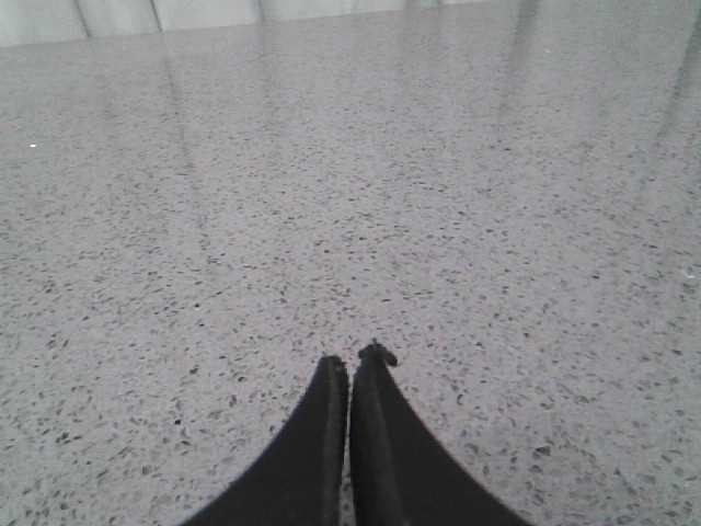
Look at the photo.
Q1. Depth reading at the surface at [450, 487]?
A1. 0.069 m

Q2. How far away from the viewer does the surface at [116, 393] sit?
A2. 0.175 m

Q3. Can you tell me which is farther away, the surface at [409, 331] or the surface at [197, 486]?
A3. the surface at [409, 331]

Q4. Which is nearer in depth, the surface at [479, 396] or the surface at [163, 267]?
A4. the surface at [479, 396]

